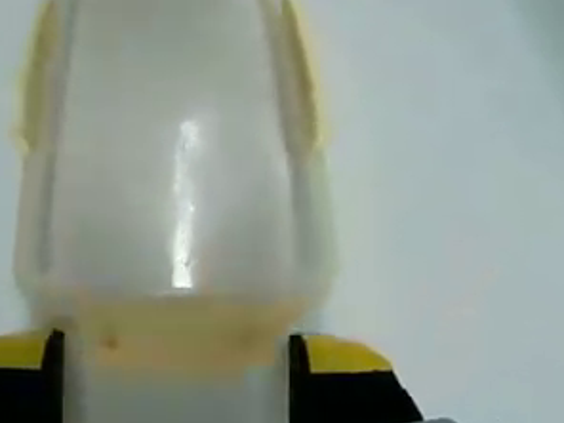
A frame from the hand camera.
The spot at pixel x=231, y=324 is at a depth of 129 mm.
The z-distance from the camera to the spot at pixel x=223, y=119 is 150 mm.
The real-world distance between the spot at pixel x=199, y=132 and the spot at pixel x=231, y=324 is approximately 71 mm.
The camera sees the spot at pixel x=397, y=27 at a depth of 192 mm.
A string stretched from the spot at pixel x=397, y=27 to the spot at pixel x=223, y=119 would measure 112 mm.
